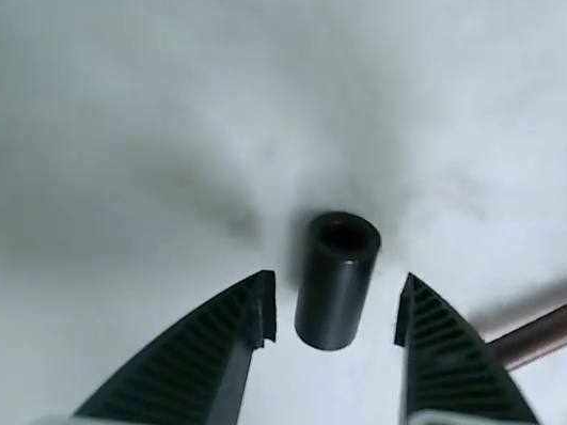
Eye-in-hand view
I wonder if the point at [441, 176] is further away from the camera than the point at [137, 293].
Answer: no
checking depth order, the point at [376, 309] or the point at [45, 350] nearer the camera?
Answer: the point at [376, 309]
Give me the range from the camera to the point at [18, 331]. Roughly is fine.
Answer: 6 inches
